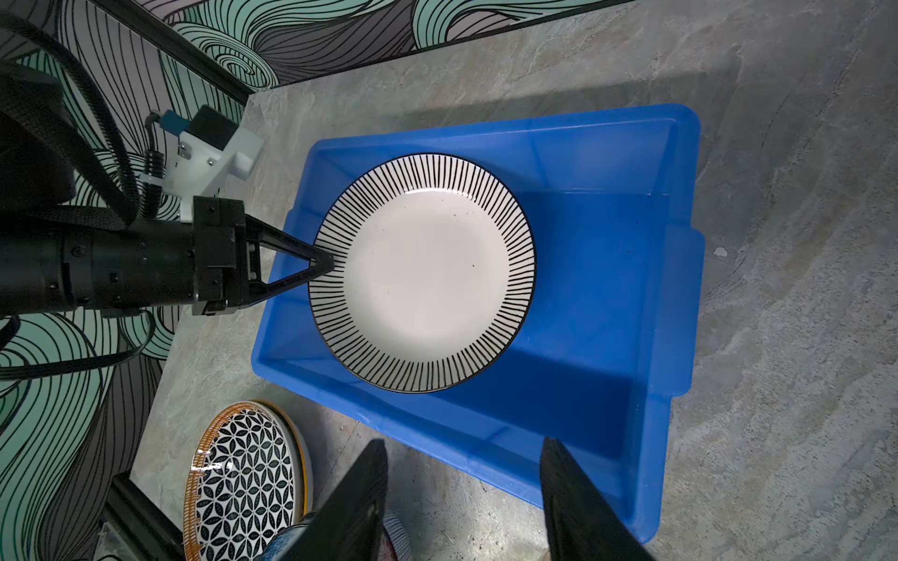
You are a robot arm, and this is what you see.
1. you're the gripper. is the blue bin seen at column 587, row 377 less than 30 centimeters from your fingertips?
yep
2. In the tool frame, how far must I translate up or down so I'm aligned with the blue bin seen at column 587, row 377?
10.7 centimeters down
